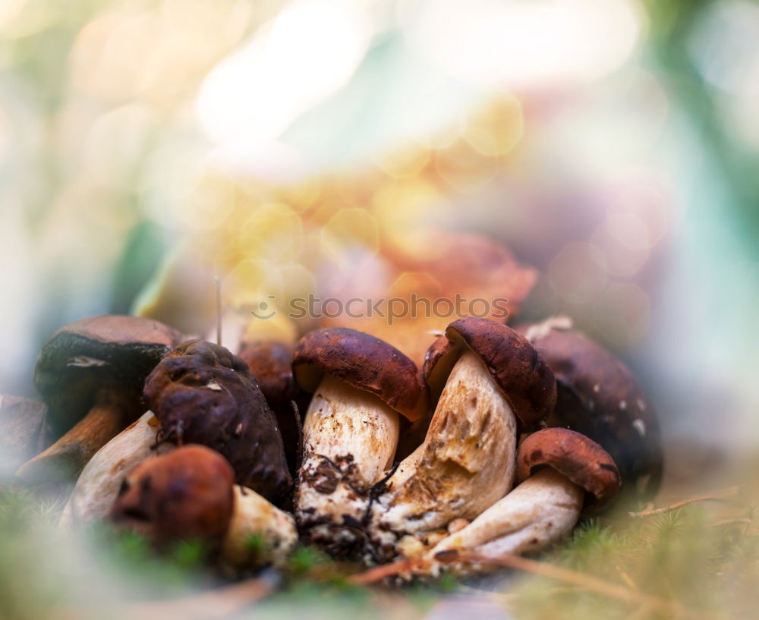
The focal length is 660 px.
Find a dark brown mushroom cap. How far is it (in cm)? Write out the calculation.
Position in the image: (604, 404)
Edge pixels: (539, 325), (659, 483)
Apparent size = sqrt((659 - 539)**2 + (483 - 325)**2) = 198 px
Real size ~ 8.7 cm
Distance = focal length * real size / apparent size = 660 * 8.7 / 198 = 29.0 cm
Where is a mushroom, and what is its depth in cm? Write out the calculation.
Position in the image: (466, 434)
Edge pixels: (384, 557), (518, 334)
Apparent size = sqrt((518 - 384)**2 + (557 - 334)**2) = 260 px
Real size ~ 9.6 cm
Distance = focal length * real size / apparent size = 660 * 9.6 / 260 = 24.4 cm
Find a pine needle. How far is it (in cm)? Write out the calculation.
Position in the image: (689, 501)
Edge pixels: (631, 516), (740, 489)
Apparent size = sqrt((740 - 631)**2 + (516 - 489)**2) = 112 px
Real size ~ 4.6 cm
Distance = focal length * real size / apparent size = 660 * 4.6 / 112 = 27.1 cm
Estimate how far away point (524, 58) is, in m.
0.36
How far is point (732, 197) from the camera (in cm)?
33.7
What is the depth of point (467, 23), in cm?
35.3
